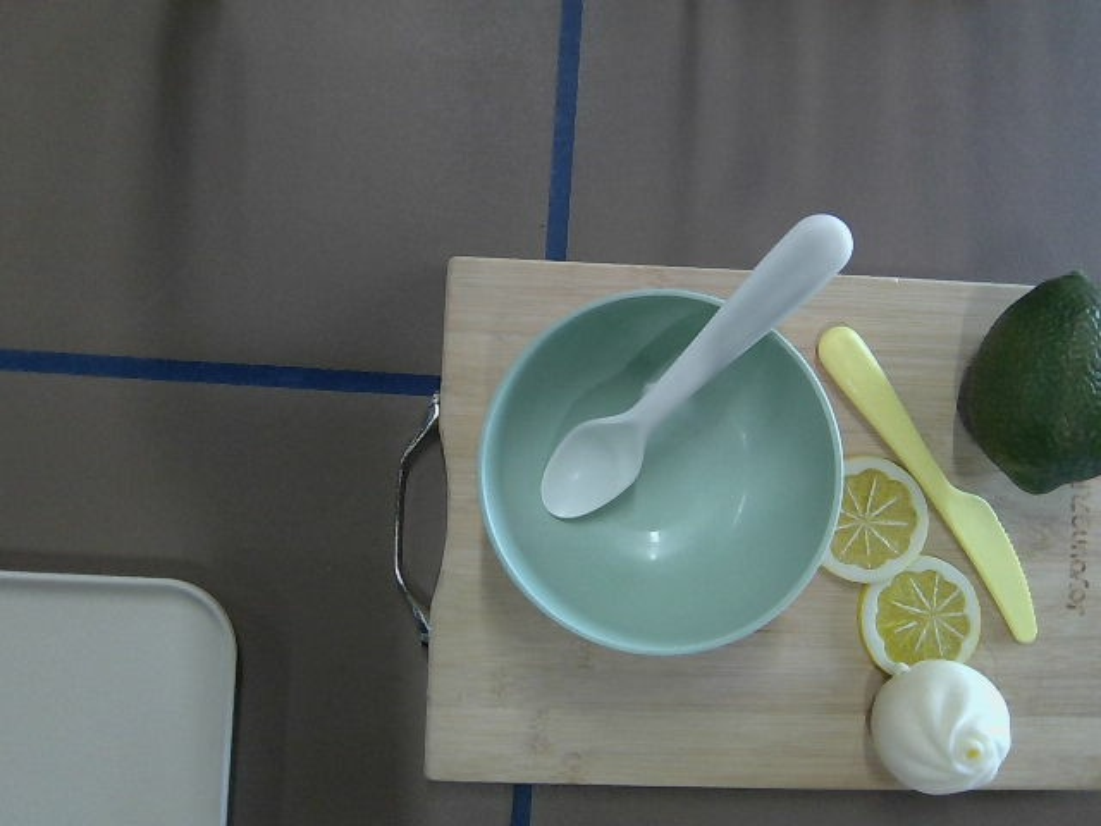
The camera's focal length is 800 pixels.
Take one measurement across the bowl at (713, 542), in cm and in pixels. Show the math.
Physical size ~ 13.4 cm
Edges: (660, 291), (660, 654)
Size in the image = 654 - 291 = 363 px
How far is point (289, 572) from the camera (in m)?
0.372
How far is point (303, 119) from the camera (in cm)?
37.7
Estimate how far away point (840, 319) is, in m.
0.374
